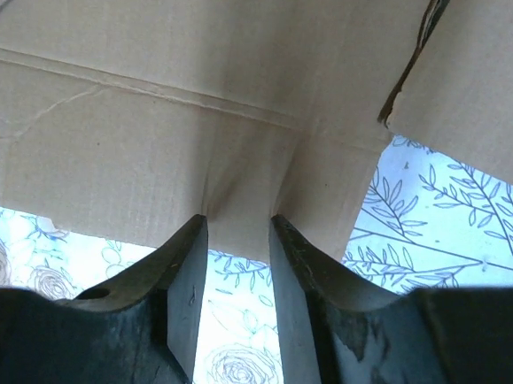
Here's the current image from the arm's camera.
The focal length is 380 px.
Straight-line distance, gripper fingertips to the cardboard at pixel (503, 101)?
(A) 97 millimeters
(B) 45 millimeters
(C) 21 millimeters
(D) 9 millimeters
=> A
